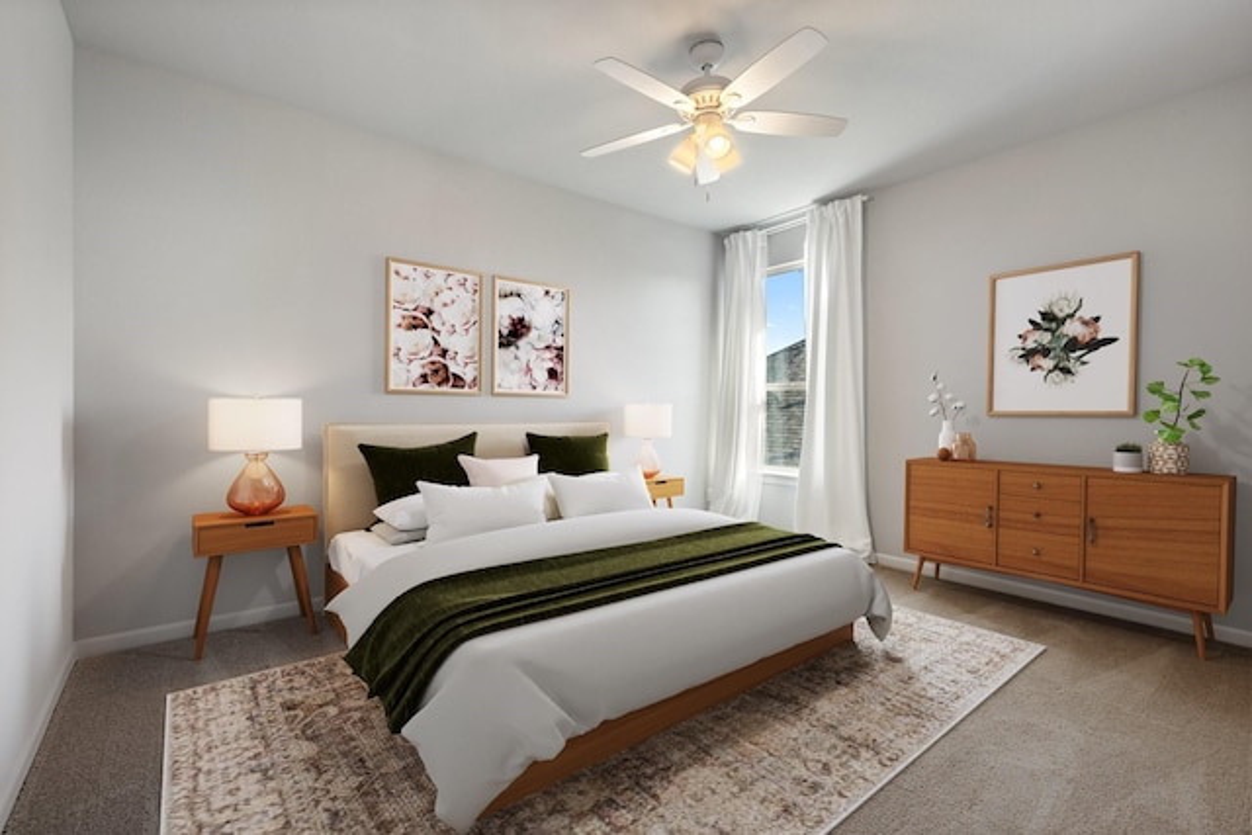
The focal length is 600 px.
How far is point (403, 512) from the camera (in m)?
3.053
